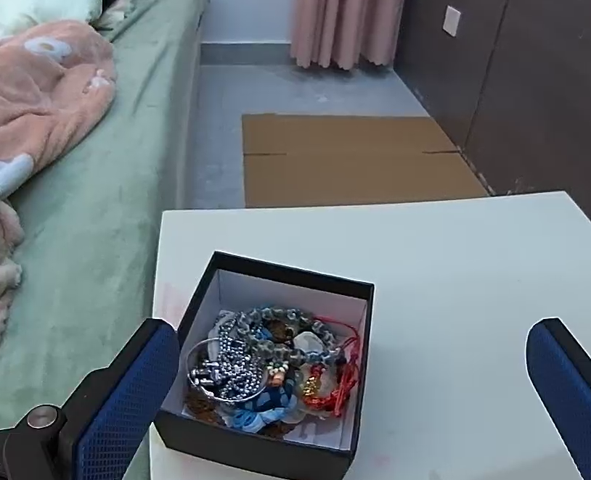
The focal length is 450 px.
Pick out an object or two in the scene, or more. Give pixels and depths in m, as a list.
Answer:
- white table (491, 272): 0.363 m
- bed (115, 213): 0.395 m

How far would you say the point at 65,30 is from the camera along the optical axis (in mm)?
578

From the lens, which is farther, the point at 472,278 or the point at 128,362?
the point at 472,278

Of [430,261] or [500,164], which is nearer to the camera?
[430,261]

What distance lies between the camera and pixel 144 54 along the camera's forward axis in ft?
2.254

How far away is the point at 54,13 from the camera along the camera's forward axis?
2.096 feet

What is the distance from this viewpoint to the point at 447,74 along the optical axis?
1.354 meters

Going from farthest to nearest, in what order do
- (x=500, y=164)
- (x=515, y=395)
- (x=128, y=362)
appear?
(x=500, y=164), (x=515, y=395), (x=128, y=362)

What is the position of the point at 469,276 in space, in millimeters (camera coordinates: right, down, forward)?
(146, 33, 359)

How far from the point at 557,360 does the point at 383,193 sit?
1099 mm

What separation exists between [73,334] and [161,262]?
0.308 ft

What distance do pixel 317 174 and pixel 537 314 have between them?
3.047 feet

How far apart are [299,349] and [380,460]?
0.086 metres

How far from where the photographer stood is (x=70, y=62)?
0.558 m

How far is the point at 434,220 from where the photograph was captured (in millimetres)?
412

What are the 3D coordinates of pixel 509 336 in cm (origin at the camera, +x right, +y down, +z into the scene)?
(16.4, 7.9, 31.5)

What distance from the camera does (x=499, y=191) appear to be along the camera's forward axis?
3.730ft

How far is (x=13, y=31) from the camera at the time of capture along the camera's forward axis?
60.9 cm
